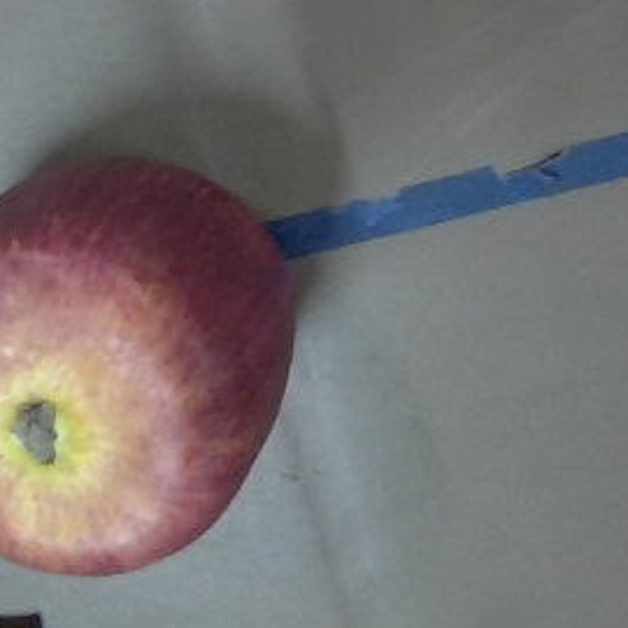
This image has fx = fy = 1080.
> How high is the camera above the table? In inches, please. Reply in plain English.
It's 9.0 inches up.
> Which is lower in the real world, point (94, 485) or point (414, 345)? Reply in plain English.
It's point (414, 345).
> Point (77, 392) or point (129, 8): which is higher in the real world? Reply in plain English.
It's point (77, 392).
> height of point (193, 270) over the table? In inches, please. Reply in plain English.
Its height is 1.7 inches.
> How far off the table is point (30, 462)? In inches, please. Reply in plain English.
It's 2.2 inches up.
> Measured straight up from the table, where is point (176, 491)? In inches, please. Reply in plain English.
Its height is 2.2 inches.
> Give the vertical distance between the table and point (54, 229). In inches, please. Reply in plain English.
It's 1.8 inches up.
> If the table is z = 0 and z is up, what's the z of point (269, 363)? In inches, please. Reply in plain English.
It's 1.6 inches up.
